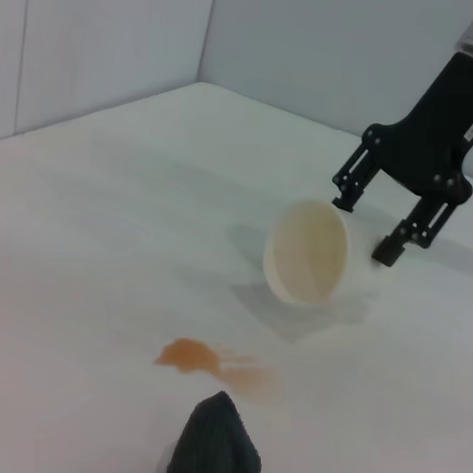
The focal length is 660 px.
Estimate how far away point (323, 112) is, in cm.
91.8
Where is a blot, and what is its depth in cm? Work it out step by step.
Location: (191, 356)
Edge pixels: (166, 347), (270, 384)
Apparent size = √((270 − 166)² + (384 − 347)²) = 110 px
Real size ≈ 6.9 cm
Depth = focal length × real size ÷ apparent size = 660 × 6.9 ÷ 110 = 41.4 cm
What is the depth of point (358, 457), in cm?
37.2
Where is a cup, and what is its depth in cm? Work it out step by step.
Location: (318, 249)
Edge pixels: (326, 202), (326, 305)
Apparent size = 305 − 202 = 103 px
Real size ≈ 7.5 cm
Depth = focal length × real size ÷ apparent size = 660 × 7.5 ÷ 103 = 48.1 cm
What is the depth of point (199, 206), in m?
0.599
